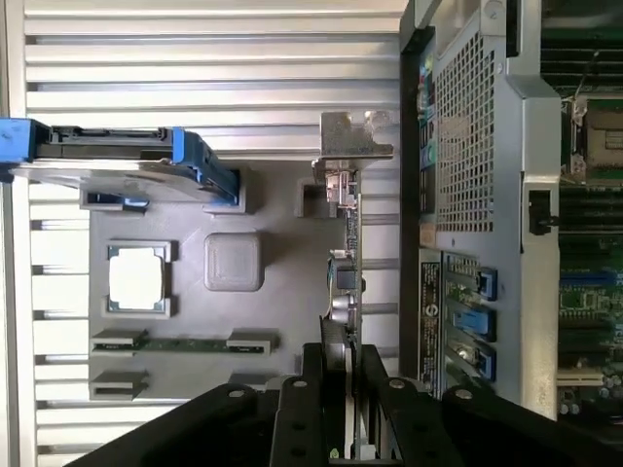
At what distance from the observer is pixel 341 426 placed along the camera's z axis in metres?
0.126

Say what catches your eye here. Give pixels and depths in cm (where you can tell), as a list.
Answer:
- case wall (467, 195): 22.2 cm
- gpu (348, 264)

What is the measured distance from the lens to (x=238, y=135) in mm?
328

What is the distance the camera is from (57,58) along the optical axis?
0.326m

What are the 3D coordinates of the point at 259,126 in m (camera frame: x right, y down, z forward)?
(-0.044, -0.095, 0.328)

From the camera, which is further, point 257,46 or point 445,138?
point 257,46

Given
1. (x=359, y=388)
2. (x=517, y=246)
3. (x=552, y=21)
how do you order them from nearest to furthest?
(x=359, y=388), (x=517, y=246), (x=552, y=21)

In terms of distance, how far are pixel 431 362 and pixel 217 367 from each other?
0.581 ft

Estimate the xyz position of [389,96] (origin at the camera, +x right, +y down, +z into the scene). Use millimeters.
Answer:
(67, -120, 326)

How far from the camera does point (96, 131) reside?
0.562 ft

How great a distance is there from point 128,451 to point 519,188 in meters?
0.167

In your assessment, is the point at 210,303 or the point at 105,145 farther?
the point at 210,303

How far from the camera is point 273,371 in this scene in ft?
1.044

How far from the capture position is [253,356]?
0.299 meters

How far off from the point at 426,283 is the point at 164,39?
303 mm

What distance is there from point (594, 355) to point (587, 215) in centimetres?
11.7

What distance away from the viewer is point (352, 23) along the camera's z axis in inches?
12.75

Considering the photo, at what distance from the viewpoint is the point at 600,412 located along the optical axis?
0.998 feet
